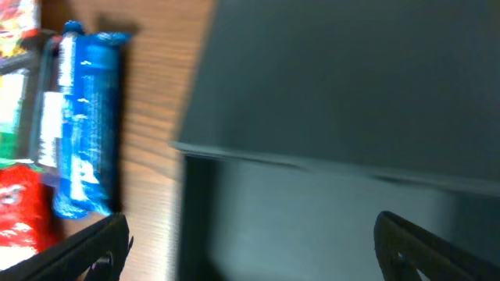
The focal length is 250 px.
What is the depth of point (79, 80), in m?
0.20
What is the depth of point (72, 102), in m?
0.20
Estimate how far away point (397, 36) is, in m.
0.16
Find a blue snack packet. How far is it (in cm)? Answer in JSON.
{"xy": [89, 145], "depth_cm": 21.1}
